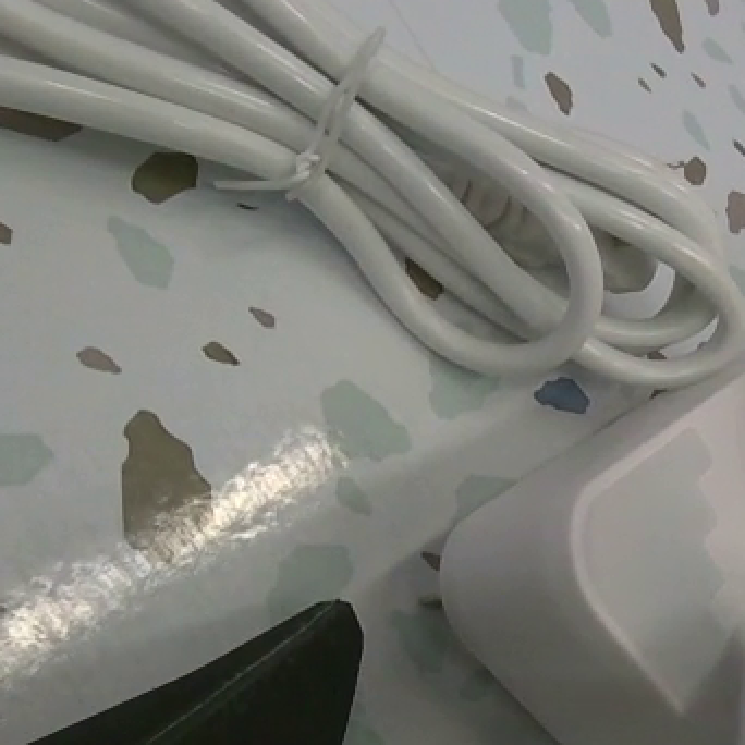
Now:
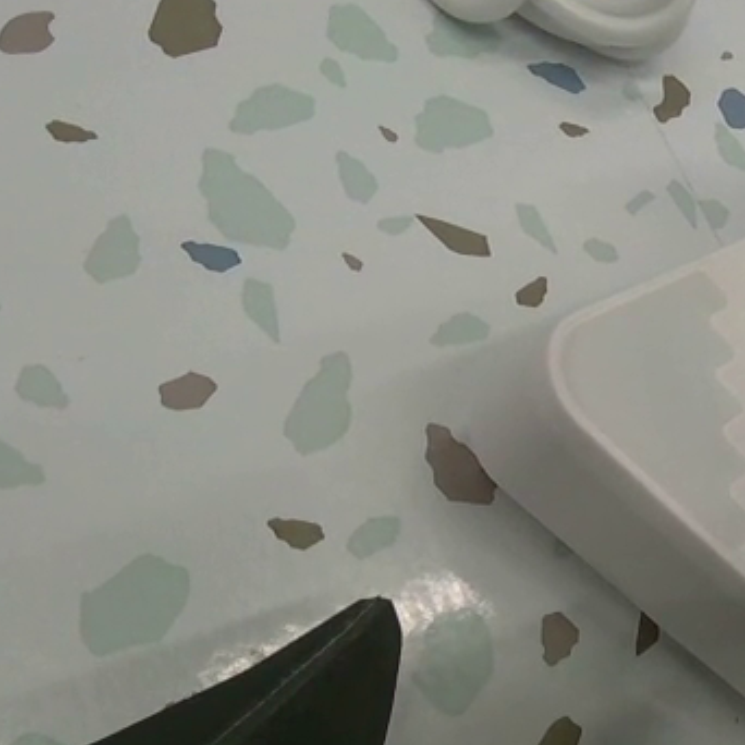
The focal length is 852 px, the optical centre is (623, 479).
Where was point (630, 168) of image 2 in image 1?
hidden
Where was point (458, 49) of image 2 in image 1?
[465, 401]
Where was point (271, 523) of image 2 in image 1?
out of view
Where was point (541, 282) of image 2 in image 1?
hidden
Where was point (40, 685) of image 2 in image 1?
out of view
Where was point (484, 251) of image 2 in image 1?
hidden
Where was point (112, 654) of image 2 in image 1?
out of view
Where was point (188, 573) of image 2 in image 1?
out of view
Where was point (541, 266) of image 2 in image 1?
hidden
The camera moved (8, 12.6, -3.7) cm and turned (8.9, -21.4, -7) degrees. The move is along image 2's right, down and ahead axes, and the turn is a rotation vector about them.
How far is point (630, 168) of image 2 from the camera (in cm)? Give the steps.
In image 1: hidden, so can't triangulate
Estimated depth ≈ 23.2 cm
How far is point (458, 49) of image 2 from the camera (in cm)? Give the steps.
In image 1: (465, 401)
Lens distortion: small
Without the rotation = (465, 401) rotated by (-8.9, 21.4, 7) degrees = (789, 536)
Disparity in y = 536 - 49 = 487 px
Pixels from centre = 536 - 479 = 57 px
Depth = (focal length × move down - pixels from centre × move ahead) / disparity = (852 × 12.6 - 57 × (-3.7)) / 487 = (10735.2 - (-210.9)) / 487 = 10946.1 / 487 = 22.5 cm
